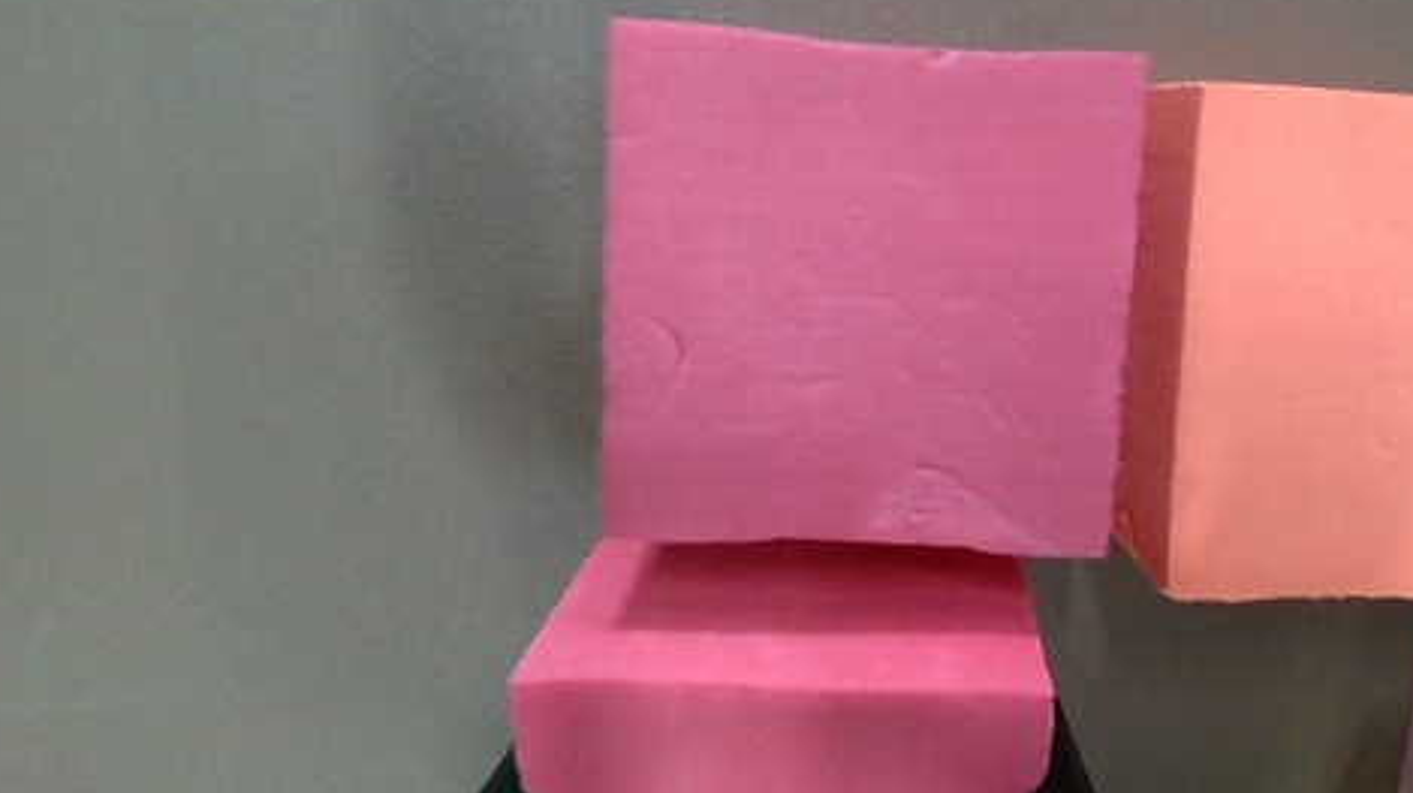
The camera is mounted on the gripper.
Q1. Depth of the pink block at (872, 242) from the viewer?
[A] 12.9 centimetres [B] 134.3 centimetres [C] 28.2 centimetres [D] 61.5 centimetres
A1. A

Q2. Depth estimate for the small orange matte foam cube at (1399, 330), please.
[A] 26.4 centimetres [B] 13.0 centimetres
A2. B

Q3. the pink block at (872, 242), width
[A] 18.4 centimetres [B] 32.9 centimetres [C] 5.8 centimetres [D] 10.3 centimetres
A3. C

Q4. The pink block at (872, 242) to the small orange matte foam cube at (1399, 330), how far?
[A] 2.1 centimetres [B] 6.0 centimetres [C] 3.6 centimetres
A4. B

